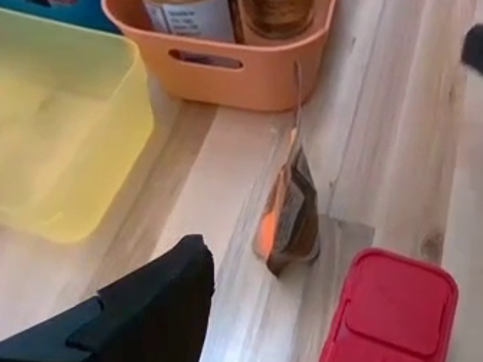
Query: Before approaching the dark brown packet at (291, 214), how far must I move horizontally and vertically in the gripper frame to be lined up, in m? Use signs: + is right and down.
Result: [-0.021, 0.048]
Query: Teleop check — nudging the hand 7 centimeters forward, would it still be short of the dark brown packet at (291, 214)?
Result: Yes
